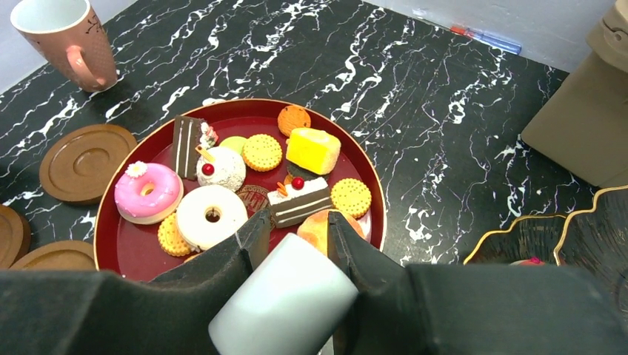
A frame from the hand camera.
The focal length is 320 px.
1. Which way should someone move the pinkish cup at x=44, y=24 so it appears centred left-to-right in the photo, with the camera unchanged?
right
2. If the gripper moves 0.4 m straight forward, do its fingertips overshoot the position level with the pinkish cup at x=44, y=24?
yes
3. Is the red tray at x=129, y=254 to the right or left of the gripper in the image?
left
4. In the frame, which way do you look from the pinkish cup at x=44, y=24 to find the red tray at x=129, y=254: down or up?
down
5. Looking at this image, if the gripper moves 0.14 m forward, will the fingertips travel beyond the red tray at x=129, y=254?
yes
